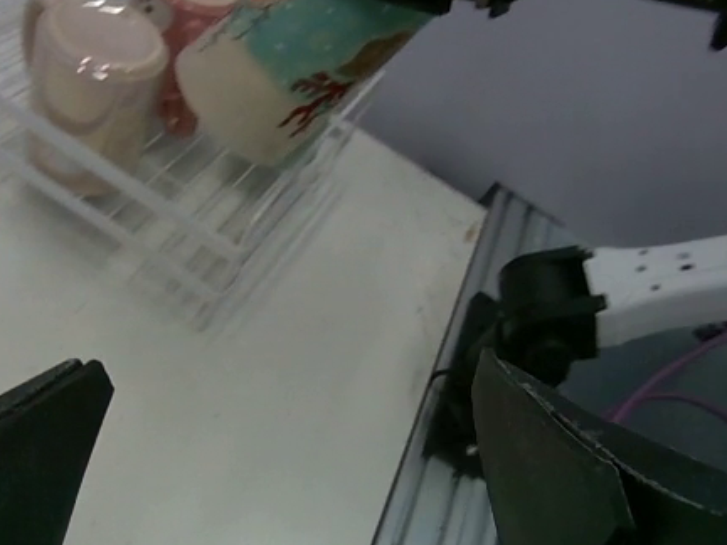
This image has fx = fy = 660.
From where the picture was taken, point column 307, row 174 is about 0.68 metres away.
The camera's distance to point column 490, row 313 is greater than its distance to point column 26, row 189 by 0.13 metres.
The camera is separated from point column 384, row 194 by 0.73 metres.
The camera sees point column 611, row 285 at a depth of 0.49 metres.
